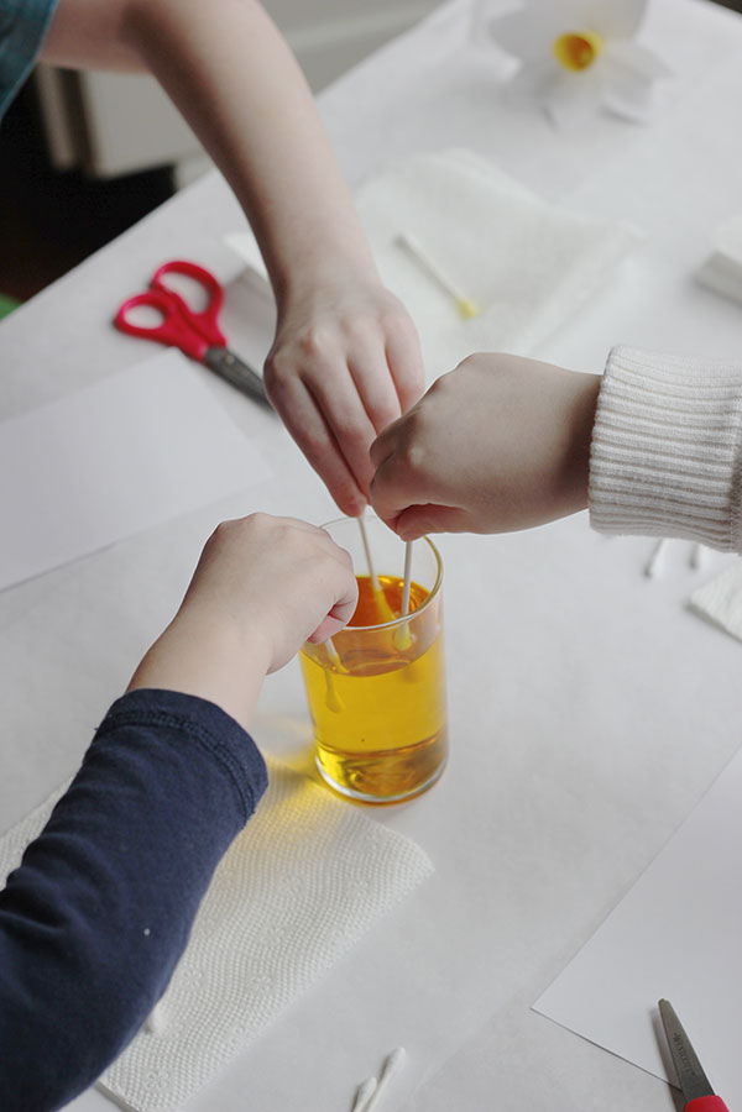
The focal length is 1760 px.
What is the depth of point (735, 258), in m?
0.943
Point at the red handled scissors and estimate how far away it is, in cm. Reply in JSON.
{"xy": [191, 325], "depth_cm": 96.0}
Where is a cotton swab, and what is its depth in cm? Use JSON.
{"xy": [375, 581], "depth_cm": 77.5}
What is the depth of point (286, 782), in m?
0.780
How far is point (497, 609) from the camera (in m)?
0.837
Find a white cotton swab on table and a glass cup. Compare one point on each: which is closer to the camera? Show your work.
White cotton swab on table: pixel (438, 274), depth: about 96.7 cm
Glass cup: pixel (381, 675), depth: about 73.4 cm
Comparison: 73.4 < 96.7
Answer: glass cup
